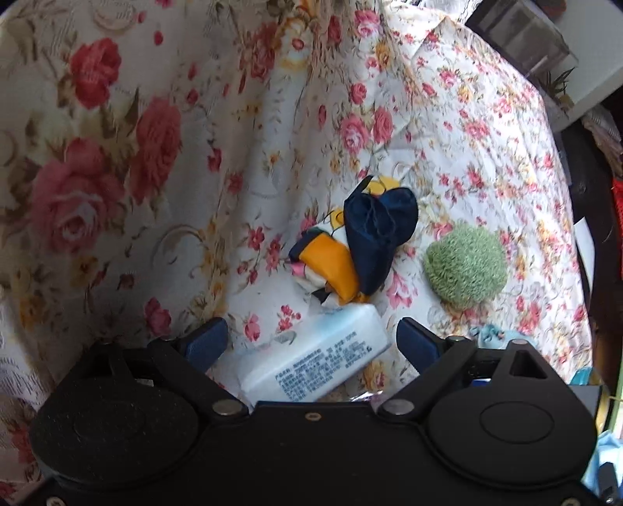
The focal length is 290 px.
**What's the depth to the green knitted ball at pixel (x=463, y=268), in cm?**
Depth: 17.0 centimetres.

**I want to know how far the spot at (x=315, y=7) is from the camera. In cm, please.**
Estimated at 10.3 centimetres.

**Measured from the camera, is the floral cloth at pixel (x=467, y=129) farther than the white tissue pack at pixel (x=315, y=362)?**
Yes.

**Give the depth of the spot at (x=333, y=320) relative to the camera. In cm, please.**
About 13.5 centimetres.

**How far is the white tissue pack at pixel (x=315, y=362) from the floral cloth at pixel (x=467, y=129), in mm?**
Approximately 303 millimetres.

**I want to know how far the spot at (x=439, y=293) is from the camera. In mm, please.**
I'd estimate 191 millimetres.

